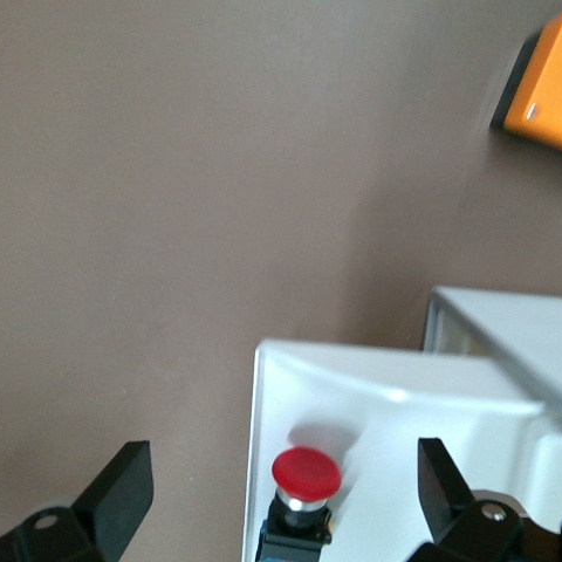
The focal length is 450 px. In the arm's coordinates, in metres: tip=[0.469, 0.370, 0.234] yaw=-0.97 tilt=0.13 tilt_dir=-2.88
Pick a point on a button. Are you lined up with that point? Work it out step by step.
Button: at (306, 487)
Going straight down, the gripper lands at: (298, 359)
Offset right in the picture: about 0.003 m
Offset up in the picture: about -0.072 m
Picture right, in the arm's axes = (cos(yaw), sin(yaw)) = (cos(-0.97), sin(-0.97)) = (0.565, -0.825)
Picture up, in the arm's axes = (-sin(yaw), cos(yaw)) = (0.825, 0.565)
Move = offset right * picture right + offset up * picture up = 0.003 * (0.565, -0.825) + (-0.072) * (0.825, 0.565) = (-0.058, -0.043) m
New position = tip + move = (0.469, 0.370) + (-0.058, -0.043) = (0.411, 0.327) m
Distance to move = sqrt((-0.058)^2 + (-0.043)^2) = 0.072 m
Lined up (within 0.02 m)? 0.072 >= 0.02, so no
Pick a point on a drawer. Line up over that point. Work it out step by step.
Drawer: at (381, 392)
Going straight down, the gripper lands at: (298, 359)
Offset right in the picture: about 0.041 m
Offset up in the picture: about -0.009 m
Picture right, in the arm's axes = (cos(yaw), sin(yaw)) = (cos(-0.97), sin(-0.97)) = (0.565, -0.825)
Picture up, in the arm's axes = (-sin(yaw), cos(yaw)) = (0.825, 0.565)
Move = offset right * picture right + offset up * picture up = 0.041 * (0.565, -0.825) + (-0.009) * (0.825, 0.565) = (0.016, -0.039) m
New position = tip + move = (0.469, 0.370) + (0.016, -0.039) = (0.485, 0.331) m
Distance to move = sqrt(0.016^2 + (-0.039)^2) = 0.042 m
Lined up before the move (within 0.02 m)? 0.042 >= 0.02, so no
